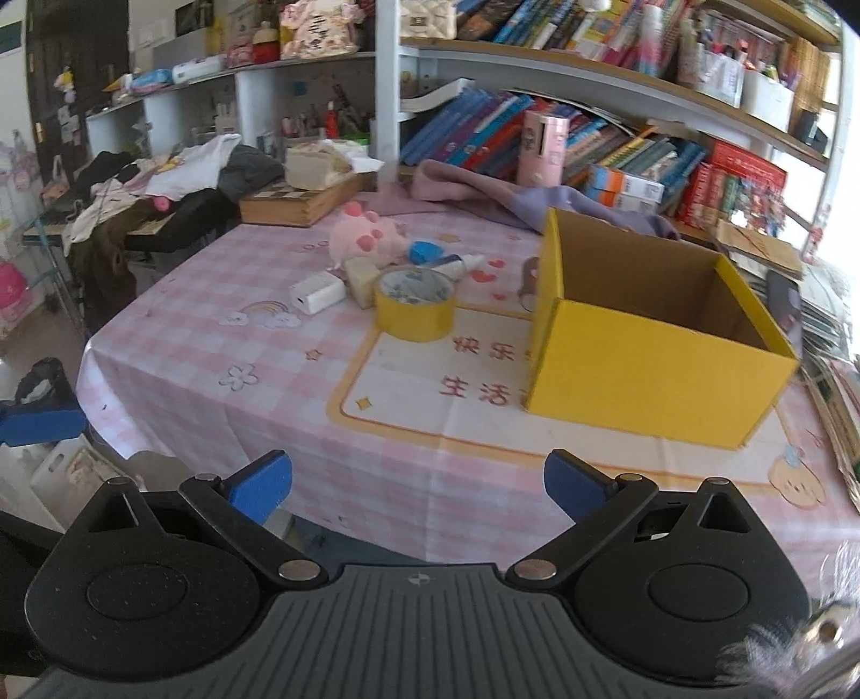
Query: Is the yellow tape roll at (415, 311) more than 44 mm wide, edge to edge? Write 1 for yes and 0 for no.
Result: 1
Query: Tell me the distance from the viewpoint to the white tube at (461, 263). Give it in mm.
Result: The white tube at (461, 263) sits about 498 mm away.
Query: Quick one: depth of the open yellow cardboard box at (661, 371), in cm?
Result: 27.7 cm, roughly.
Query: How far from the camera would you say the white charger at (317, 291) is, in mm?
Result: Roughly 440 mm.
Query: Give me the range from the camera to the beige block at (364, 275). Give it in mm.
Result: Its depth is about 445 mm.
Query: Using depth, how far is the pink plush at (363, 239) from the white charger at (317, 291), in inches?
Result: It comes to 3.4 in.
